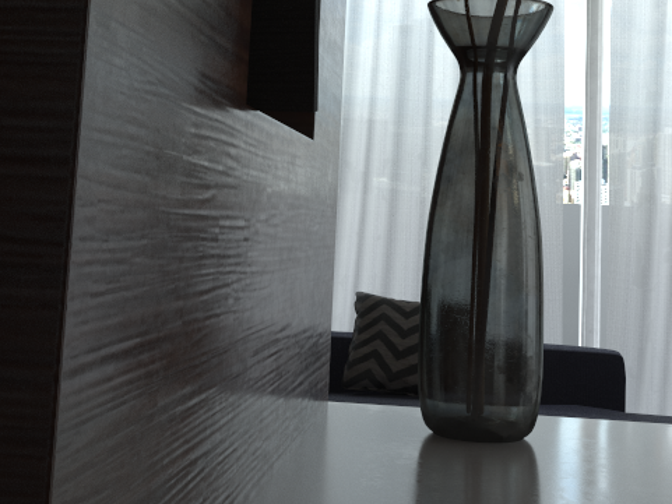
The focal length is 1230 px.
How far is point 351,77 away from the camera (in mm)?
5275

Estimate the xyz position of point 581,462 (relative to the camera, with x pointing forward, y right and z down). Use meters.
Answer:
(0.90, 0.17, 0.14)

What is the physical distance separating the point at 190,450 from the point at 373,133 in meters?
4.79

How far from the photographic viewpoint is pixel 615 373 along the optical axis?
459 centimetres

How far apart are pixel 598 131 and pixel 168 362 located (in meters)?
4.95

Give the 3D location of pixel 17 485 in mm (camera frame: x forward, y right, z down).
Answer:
(392, -97, 69)

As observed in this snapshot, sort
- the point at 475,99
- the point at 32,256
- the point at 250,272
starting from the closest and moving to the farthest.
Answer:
the point at 32,256, the point at 250,272, the point at 475,99

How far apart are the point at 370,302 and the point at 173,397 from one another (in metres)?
4.14

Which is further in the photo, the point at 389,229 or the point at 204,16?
the point at 389,229

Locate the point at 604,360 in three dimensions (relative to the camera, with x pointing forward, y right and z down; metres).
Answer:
(4.60, 0.97, 0.38)

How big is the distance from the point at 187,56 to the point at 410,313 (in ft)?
13.5

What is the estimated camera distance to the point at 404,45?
207 inches

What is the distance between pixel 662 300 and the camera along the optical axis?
5.17 m

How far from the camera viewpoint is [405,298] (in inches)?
211

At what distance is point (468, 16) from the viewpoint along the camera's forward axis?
4.38 meters

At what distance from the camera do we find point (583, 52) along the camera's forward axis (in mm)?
5327

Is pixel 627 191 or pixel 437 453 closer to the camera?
pixel 437 453

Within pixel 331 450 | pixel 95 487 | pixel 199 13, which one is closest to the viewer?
pixel 95 487

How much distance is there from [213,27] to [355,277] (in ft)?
15.7

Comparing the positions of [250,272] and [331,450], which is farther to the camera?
[331,450]

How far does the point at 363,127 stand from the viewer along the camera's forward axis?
536cm

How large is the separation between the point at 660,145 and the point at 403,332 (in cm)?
144

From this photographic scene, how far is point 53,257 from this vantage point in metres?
0.39
